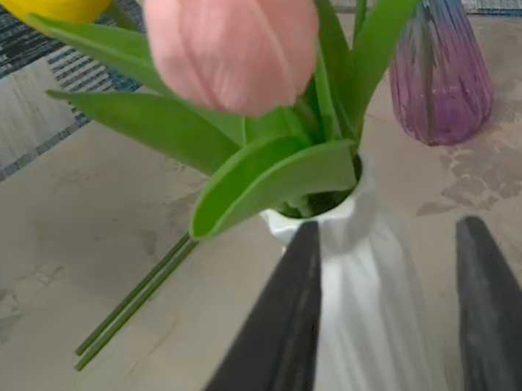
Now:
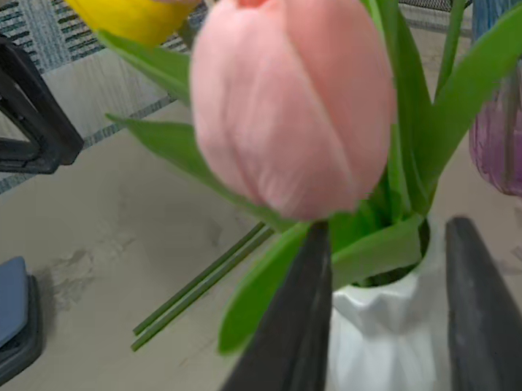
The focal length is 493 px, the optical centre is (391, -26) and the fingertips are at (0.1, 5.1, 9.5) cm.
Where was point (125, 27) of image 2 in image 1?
[54, 9]
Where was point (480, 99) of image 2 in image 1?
[393, 39]
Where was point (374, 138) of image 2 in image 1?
[303, 39]
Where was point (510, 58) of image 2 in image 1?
[415, 0]
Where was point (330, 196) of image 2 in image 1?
[272, 89]
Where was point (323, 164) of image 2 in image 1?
[265, 58]
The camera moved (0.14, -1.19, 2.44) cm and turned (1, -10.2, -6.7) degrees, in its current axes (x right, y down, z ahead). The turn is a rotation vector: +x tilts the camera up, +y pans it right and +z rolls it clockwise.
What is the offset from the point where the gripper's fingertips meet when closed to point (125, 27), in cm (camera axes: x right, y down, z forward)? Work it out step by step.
Match in image 1: (54, 9)
Lens distortion: small
With the camera's turn undone = (54, 9) rotated by (-1, 10.2, 6.7) degrees = (168, -17)
Disparity in y = -17 - 27 = -44 px
Pixels from centre = -17 - (-26) = 9 px
Depth = (focal length * move down - pixels from centre * move ahead) / disparity = (493 * (-1.19) - 9 * 2.44) / (-44) = (-586.67 - 21.96) / (-44) = -608.63 / (-44) = 13.8 cm
Right of the camera = (x - centre x) * depth / focal length = (125 - 391) * 13.8 / 493 = -7.4 cm
Down from the camera = (y - centre y) * depth / focal length = (27 - (-26)) * 13.8 / 493 = 1.5 cm
From the fingertips = (right, down, depth) - fingertips = (-7.4, 1.5, 13.8) - (0.1, 5.1, 9.5) = (-7.5, -3.6, 4.3) cm
Would closing now pinch that exact spot? no
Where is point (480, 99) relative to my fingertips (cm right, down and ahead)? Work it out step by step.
Match in image 1: (393, 39)
Lens distortion: small
With the camera's turn undone = (393, 39) rotated by (-1, 10.2, 6.7) degrees = (473, 54)
Disparity in y = 54 - 99 = -45 px
Pixels from centre = 54 - (-26) = 80 px
Depth = (focal length * move down - pixels from centre * move ahead) / disparity = (493 * (-1.19) - 80 * 2.44) / (-45) = (-586.67 - 195.2) / (-45) = -781.87 / (-45) = 17.4 cm
Right of the camera ≈ 3.1 cm
Down from the camera ≈ 4.1 cm
From the fingertips = (right, down, depth) - fingertips = (3.1, 4.1, 17.4) - (0.1, 5.1, 9.5) = (3.0, -1.0, 7.9) cm
Would closing now pinch that exact spot? no
